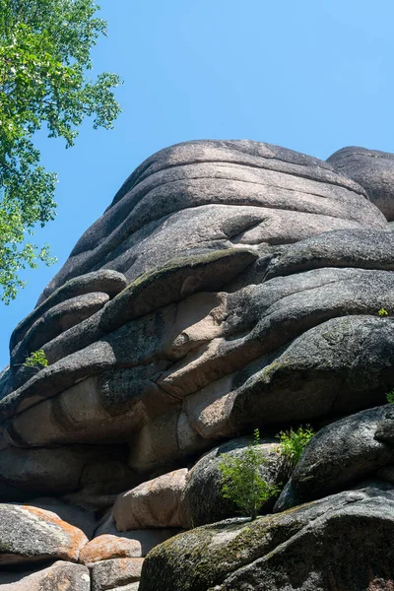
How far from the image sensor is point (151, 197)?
81.3ft

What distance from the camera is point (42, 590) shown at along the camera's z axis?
14789mm

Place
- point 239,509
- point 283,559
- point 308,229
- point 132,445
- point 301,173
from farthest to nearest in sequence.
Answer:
1. point 301,173
2. point 308,229
3. point 132,445
4. point 239,509
5. point 283,559

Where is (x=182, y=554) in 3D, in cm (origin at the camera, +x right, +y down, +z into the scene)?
(-18, 322, 963)

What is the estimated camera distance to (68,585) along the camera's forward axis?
582 inches

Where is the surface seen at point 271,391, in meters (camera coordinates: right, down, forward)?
(1.33, 1.72, 13.85)

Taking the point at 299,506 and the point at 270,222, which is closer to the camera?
the point at 299,506

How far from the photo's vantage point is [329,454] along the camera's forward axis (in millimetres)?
10844

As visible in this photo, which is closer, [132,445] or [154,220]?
[132,445]

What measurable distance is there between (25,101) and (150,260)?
720cm

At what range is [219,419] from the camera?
1568 cm

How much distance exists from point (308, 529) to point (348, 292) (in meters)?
7.57

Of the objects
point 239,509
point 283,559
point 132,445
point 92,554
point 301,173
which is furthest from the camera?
point 301,173

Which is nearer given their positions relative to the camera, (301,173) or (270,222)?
(270,222)

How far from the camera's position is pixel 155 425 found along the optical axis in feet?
58.3

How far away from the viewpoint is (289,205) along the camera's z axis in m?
23.9

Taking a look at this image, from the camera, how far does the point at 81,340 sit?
64.8 feet

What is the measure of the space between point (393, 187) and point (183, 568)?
887 inches

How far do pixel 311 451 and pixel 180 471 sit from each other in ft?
18.1

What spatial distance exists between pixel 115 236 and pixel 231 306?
858 cm

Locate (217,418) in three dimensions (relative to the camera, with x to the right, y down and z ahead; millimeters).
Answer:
(411, 2496, 15766)

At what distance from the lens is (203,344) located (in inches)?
678

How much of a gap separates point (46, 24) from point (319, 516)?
88.2 ft
